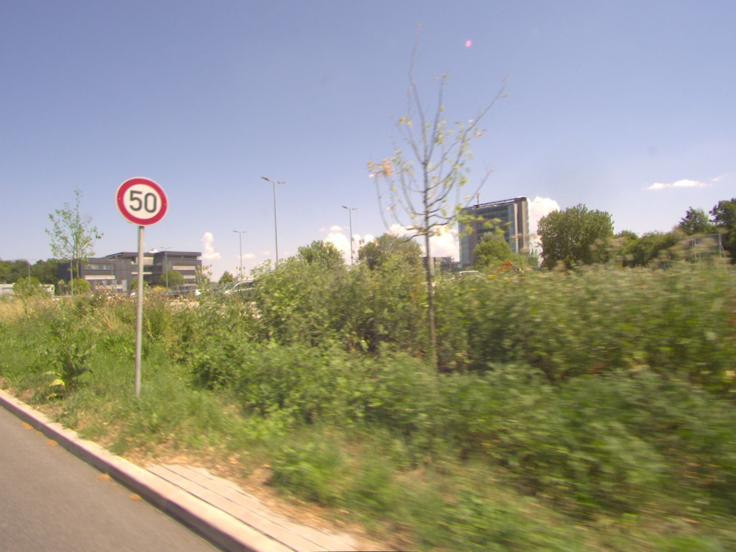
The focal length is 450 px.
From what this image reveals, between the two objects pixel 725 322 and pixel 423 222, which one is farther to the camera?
pixel 423 222

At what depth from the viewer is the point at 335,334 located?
6.99 m

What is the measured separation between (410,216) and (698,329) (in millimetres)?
3765

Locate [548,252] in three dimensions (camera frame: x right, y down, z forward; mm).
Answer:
(18492, -2279, 46383)

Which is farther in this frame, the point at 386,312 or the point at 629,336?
the point at 386,312

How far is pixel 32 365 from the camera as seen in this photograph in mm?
7575

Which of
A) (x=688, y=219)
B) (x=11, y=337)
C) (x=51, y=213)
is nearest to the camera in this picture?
(x=11, y=337)

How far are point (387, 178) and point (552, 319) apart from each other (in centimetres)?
261

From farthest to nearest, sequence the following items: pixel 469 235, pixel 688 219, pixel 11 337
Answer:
pixel 688 219
pixel 11 337
pixel 469 235

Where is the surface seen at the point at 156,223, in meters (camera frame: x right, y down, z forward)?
(-2.66, -0.64, 5.68)

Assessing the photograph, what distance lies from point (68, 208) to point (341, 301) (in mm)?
13620

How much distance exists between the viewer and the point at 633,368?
416cm

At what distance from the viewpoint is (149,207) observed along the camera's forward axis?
565cm

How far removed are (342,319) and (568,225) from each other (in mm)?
42456

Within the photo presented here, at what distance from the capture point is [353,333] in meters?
7.07

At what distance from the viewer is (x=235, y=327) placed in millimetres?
7391

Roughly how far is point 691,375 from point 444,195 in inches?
135

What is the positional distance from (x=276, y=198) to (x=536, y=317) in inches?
1464

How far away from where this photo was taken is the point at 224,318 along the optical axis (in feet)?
26.2

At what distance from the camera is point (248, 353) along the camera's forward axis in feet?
20.0

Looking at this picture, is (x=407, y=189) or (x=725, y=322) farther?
(x=407, y=189)

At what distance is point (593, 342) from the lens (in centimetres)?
471

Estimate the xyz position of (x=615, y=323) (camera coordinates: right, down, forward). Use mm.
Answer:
(2583, 479, 4720)
